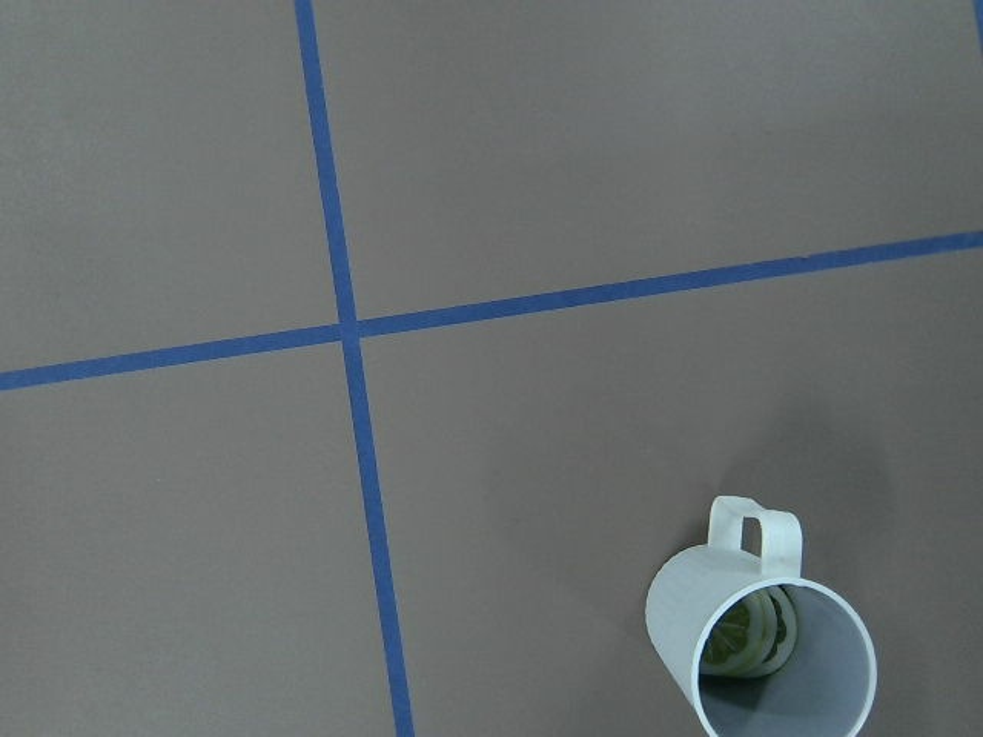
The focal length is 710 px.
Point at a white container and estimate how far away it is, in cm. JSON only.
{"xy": [820, 694], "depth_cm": 33.5}
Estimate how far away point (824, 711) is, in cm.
32.7
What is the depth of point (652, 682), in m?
0.400
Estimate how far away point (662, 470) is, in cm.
40.5
